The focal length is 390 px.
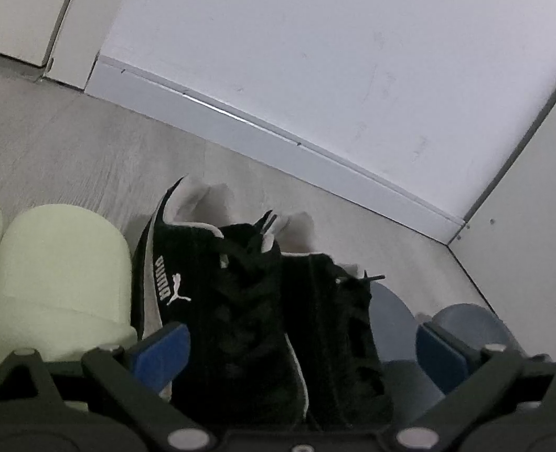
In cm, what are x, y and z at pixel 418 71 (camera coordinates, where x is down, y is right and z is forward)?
(-24.7, 22.2, 56.9)

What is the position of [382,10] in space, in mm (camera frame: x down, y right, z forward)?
(-319, 149, 507)

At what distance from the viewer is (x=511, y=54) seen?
0.567 m

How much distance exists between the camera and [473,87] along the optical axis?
1.958 feet

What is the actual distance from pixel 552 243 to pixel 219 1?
2.116ft

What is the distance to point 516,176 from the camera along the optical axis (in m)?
0.662

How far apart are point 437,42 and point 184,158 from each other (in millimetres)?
429

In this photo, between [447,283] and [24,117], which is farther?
[447,283]

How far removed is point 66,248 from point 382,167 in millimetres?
541

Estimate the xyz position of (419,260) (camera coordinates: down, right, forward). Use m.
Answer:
(0.056, 0.228, 0.609)

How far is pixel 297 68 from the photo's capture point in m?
0.543

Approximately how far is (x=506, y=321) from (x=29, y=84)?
0.830m

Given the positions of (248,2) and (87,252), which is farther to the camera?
(248,2)

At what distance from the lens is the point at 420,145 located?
64.7cm

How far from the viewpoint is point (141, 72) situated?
502 mm

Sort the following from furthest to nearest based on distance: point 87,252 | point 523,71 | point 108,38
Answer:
point 523,71
point 108,38
point 87,252

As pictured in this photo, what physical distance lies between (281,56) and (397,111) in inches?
8.38

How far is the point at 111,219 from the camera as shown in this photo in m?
0.329

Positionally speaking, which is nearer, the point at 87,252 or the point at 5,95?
the point at 87,252

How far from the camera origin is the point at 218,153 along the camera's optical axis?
1.794 ft

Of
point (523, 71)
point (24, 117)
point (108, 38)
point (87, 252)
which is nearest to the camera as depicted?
point (87, 252)

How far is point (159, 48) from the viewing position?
49.3cm

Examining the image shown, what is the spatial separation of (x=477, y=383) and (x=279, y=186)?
0.497 meters
